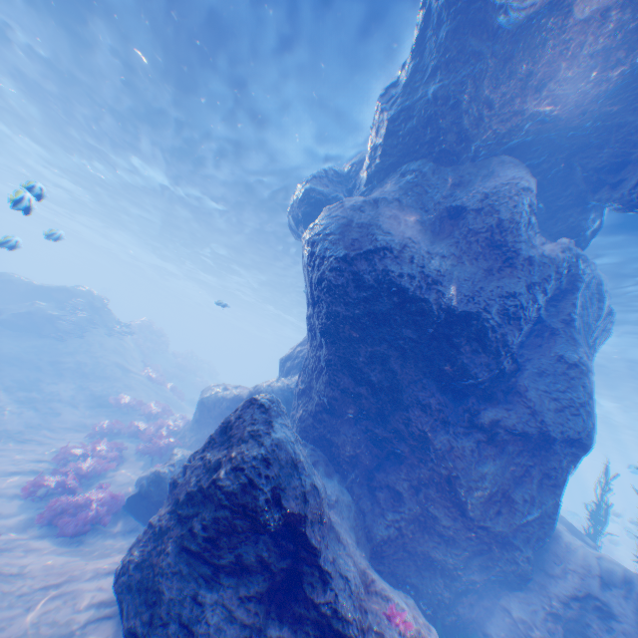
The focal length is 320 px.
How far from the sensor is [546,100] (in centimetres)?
603

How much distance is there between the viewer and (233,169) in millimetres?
16297

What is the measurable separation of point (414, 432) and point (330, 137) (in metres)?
10.6

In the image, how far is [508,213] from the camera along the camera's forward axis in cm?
671

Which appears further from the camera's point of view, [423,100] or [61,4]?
[61,4]

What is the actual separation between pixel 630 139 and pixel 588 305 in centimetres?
373

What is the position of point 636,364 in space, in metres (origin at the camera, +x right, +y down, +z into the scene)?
(19.21, 2.74, 19.30)

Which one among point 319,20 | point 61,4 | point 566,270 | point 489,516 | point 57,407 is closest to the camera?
point 489,516

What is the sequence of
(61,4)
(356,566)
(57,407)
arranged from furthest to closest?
(57,407) > (61,4) > (356,566)

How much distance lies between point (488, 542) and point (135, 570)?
6.49 meters

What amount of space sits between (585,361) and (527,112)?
5381mm

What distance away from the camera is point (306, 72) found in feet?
32.1

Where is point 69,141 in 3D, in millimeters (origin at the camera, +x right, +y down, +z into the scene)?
(-15925, -11348, 20344)

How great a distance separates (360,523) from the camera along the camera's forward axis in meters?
7.02

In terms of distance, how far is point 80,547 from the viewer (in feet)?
23.5

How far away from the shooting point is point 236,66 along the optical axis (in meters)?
10.5

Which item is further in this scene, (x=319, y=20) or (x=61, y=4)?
(x=61, y=4)

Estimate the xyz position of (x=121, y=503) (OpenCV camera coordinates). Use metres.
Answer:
(-5.49, 5.13, 8.84)

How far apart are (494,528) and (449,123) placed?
27.6ft

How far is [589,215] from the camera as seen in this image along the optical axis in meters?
7.89

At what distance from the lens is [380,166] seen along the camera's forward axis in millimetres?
8461

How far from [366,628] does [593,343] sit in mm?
9391

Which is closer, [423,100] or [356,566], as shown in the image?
[356,566]
